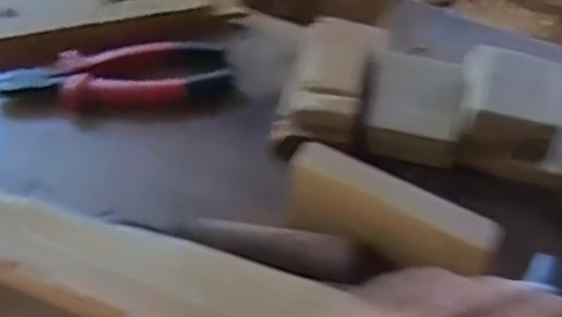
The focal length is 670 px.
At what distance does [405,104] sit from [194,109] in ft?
0.53

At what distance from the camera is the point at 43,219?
0.40 m

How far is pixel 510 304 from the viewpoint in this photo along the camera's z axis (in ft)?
1.01

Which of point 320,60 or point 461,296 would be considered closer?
point 461,296

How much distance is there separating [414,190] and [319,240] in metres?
0.07

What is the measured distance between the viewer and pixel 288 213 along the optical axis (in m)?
0.42

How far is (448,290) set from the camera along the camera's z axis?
0.32 metres

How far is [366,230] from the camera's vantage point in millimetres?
406

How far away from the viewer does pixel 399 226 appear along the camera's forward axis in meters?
0.40

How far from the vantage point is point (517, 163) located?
47.2 cm

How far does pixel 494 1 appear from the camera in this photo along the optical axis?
2.12 meters

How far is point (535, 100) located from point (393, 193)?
141mm

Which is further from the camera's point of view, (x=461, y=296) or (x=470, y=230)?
(x=470, y=230)

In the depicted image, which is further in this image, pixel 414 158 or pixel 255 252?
pixel 414 158

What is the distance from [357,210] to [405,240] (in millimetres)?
33

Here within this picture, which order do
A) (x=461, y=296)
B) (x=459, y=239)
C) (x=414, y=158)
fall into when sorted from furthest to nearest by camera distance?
(x=414, y=158)
(x=459, y=239)
(x=461, y=296)

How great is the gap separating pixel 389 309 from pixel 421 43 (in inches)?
20.25

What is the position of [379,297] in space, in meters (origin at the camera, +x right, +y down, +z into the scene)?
(0.049, 0.069, 0.335)

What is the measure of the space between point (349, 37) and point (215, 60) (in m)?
0.11

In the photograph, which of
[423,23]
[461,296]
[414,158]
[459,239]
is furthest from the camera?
[423,23]

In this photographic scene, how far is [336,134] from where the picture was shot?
1.606 ft

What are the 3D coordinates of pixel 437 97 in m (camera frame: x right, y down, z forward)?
(0.115, -0.045, 0.490)

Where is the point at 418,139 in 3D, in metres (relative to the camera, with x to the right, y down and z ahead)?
(0.099, -0.014, 0.485)
